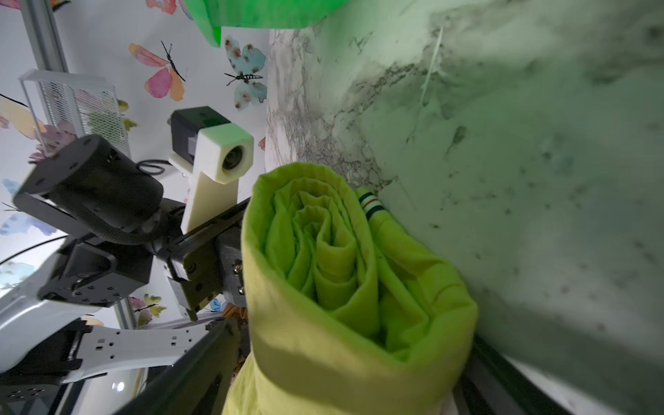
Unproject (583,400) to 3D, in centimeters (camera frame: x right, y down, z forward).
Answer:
(6.8, 4.9, 6.3)

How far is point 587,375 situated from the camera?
2.45 inches

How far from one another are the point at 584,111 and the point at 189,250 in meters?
0.192

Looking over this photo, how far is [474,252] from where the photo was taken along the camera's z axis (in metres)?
0.090

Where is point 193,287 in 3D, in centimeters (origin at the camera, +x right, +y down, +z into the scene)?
(-9.7, 5.2, 16.1)

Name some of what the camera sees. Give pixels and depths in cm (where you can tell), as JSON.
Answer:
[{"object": "striped waistband", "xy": [369, 204], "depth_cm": 13.1}, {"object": "long pants", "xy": [305, 252]}]

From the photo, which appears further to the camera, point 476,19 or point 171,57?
point 171,57

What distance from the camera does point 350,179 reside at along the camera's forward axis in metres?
0.180

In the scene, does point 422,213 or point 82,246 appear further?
point 82,246

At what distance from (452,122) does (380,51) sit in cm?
7.2

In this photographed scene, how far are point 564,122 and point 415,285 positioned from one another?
0.220 ft

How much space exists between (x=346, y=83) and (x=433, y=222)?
126 millimetres

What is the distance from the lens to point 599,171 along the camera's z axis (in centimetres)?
5.9

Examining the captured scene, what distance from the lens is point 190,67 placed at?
522mm

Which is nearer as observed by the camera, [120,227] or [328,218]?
[328,218]

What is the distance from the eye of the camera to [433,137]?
0.347 ft

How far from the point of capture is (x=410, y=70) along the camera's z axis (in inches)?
4.59

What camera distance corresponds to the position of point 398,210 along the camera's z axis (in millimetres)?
130
